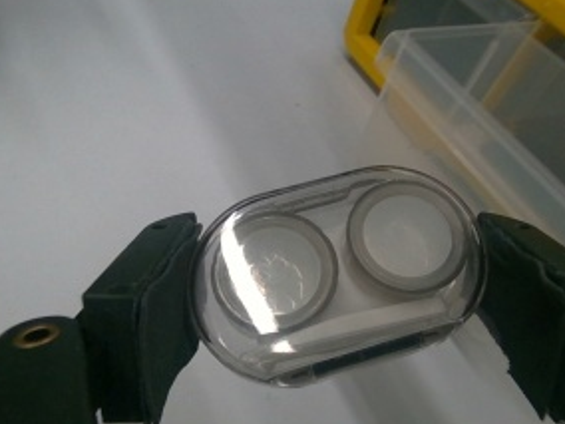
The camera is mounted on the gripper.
What depth would a depth sensor at the camera report for the surface at column 297, row 210, in millimeters?
80
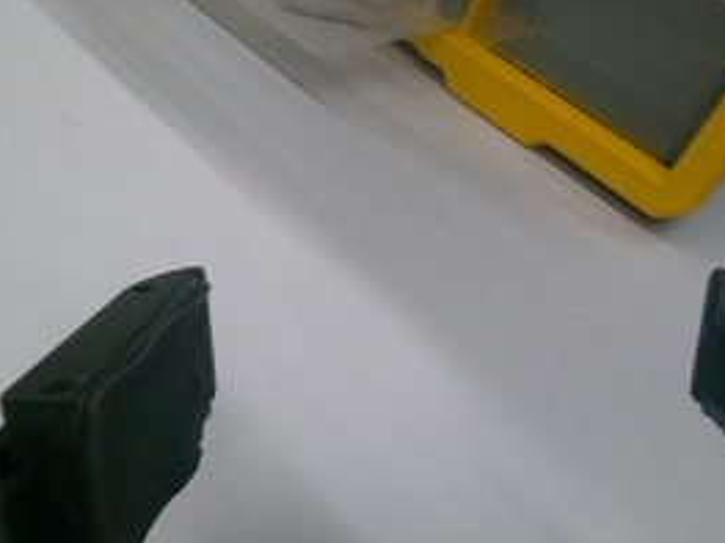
What depth would a depth sensor at the camera report for the surface at column 632, row 216, in millimeters?
263
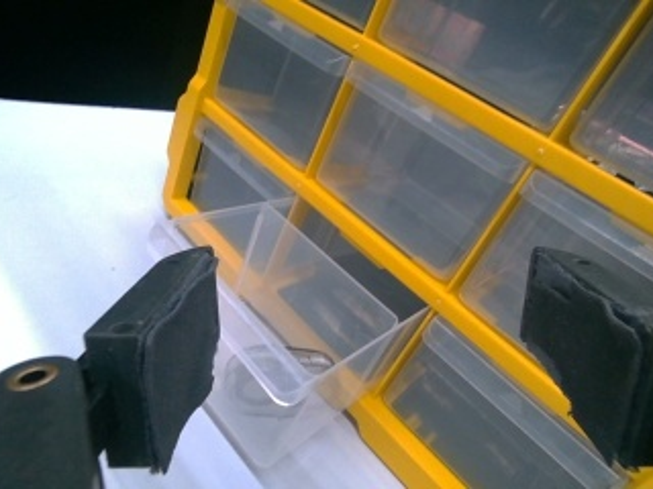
What depth would a depth sensor at the camera report for the surface at column 643, row 129, in millimeters?
186
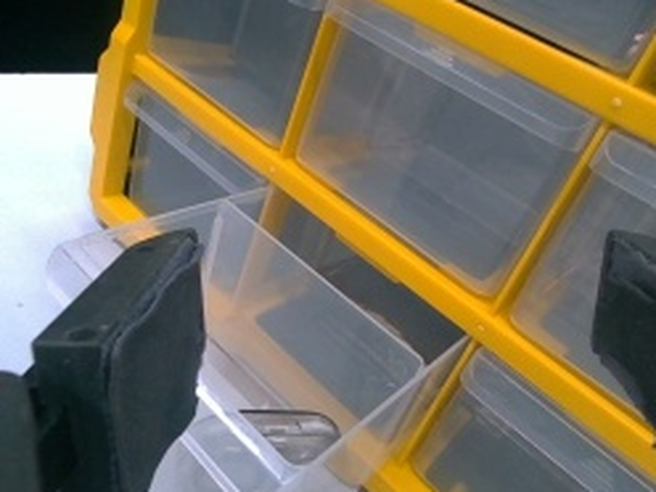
What depth would a depth sensor at the camera report for the surface at column 271, row 48, in millimeters?
266
